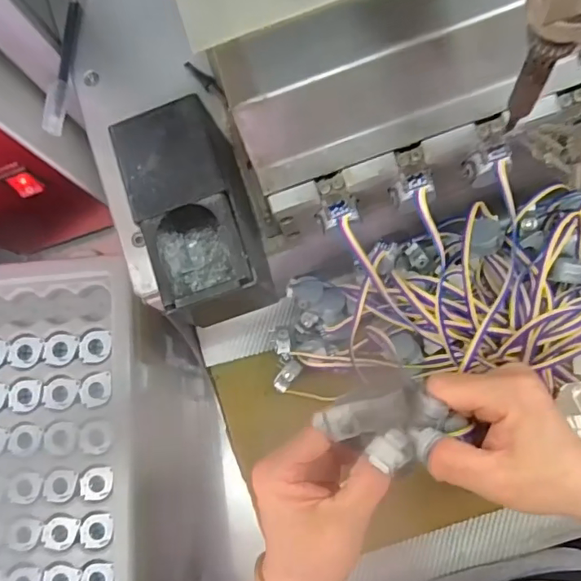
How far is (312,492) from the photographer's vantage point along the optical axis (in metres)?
0.236

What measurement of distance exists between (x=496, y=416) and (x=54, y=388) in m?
0.339

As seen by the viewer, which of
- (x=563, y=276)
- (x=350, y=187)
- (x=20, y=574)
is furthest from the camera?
(x=20, y=574)

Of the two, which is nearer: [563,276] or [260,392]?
[563,276]

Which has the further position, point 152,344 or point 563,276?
point 152,344

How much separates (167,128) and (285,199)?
0.261 feet

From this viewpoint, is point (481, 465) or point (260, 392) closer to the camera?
point (481, 465)

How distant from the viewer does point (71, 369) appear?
41.2 centimetres

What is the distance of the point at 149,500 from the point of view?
390 millimetres

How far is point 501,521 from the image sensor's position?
0.365 meters

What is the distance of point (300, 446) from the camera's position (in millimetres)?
240

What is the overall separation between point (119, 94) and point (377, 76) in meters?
0.186

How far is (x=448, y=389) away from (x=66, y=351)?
0.313 m

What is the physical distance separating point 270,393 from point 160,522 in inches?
5.47

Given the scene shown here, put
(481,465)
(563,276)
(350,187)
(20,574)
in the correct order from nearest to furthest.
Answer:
(481,465)
(350,187)
(563,276)
(20,574)

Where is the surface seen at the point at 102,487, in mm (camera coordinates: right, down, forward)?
(-144, 155, 382)

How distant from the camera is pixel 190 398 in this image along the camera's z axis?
478mm

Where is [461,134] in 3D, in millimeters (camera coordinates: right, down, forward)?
(92, -80, 272)

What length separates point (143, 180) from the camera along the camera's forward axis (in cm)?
29.2

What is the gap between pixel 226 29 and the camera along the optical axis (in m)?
0.278

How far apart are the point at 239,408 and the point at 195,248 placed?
0.516 feet

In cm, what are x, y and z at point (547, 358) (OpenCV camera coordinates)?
(17.4, 4.8, 31.9)

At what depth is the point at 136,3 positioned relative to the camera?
402 mm
